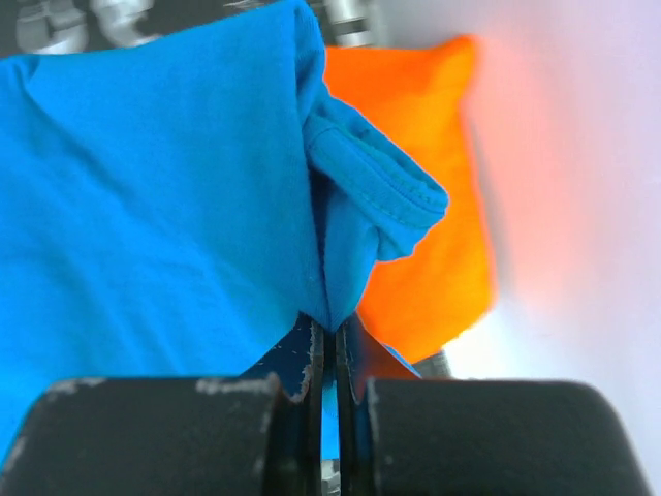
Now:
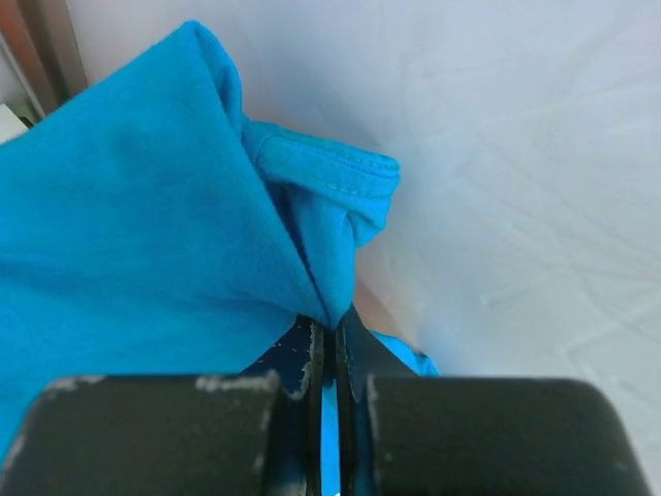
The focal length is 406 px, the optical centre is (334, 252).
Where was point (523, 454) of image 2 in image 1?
on the gripper
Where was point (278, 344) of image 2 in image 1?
on the gripper
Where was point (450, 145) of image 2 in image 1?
out of view
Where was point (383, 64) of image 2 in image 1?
out of view
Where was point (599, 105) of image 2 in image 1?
out of view
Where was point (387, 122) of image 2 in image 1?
out of view
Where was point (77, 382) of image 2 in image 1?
on the gripper
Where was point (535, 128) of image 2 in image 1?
out of view
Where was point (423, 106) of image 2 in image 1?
out of view
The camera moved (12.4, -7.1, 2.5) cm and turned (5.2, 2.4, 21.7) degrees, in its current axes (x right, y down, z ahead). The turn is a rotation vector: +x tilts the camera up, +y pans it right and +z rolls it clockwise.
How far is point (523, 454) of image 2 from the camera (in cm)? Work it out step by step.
Match in image 1: it moves with the camera, so can't triangulate
Depth ≈ 3.0 cm
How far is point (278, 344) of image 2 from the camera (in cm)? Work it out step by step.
Match in image 1: it moves with the camera, so can't triangulate
Depth ≈ 9.8 cm
